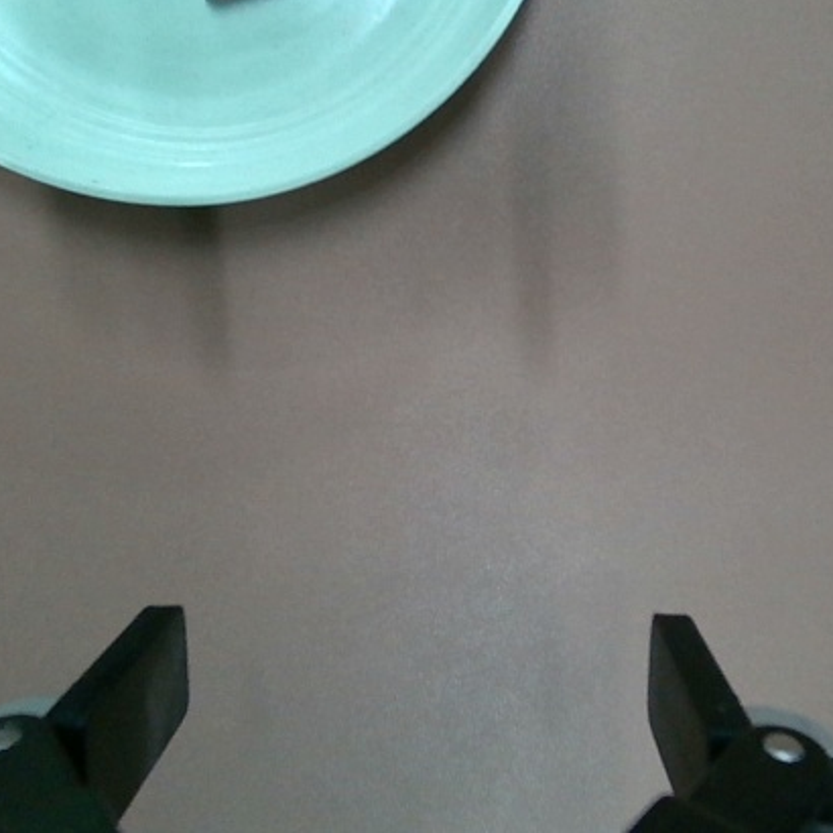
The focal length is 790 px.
In the pointing direction, the distance still to close between the jaws and the green plate @ [31, 11] is 2.2 in.
Relative to the gripper, the green plate @ [31, 11] is on the left.
